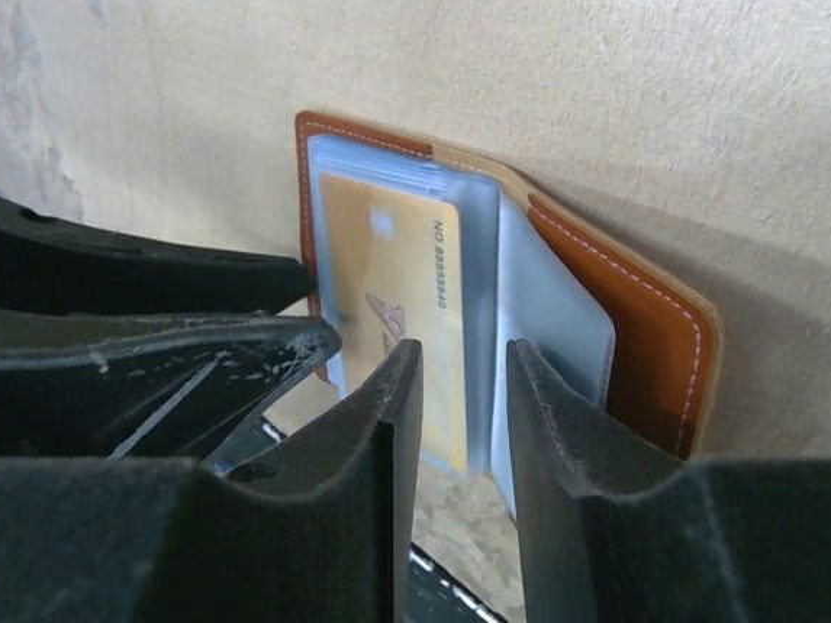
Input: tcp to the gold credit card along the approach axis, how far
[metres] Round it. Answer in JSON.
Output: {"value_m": 0.04}
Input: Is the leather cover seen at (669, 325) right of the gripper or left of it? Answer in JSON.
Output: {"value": "right"}
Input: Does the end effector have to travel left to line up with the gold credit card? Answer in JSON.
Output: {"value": true}
